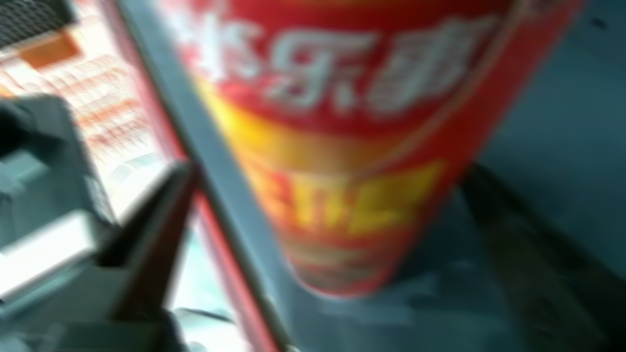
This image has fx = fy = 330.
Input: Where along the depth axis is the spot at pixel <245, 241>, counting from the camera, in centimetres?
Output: Depth: 19.3cm.
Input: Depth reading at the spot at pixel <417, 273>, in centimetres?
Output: Depth: 18.3cm.
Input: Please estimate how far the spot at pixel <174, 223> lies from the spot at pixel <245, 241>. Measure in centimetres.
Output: Around 10.1cm, point to point.
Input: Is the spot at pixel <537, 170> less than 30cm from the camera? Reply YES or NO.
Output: YES
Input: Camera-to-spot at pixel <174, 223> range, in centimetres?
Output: Estimated at 9.6cm.
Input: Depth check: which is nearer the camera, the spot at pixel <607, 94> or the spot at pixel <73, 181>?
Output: Going with the spot at pixel <607, 94>.
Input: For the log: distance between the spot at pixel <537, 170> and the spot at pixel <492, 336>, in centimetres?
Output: Estimated: 11.2cm.
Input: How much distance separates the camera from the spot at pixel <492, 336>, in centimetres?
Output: Maybe 16.7cm.
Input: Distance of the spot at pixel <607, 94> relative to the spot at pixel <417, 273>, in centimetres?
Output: Just about 19.1cm.
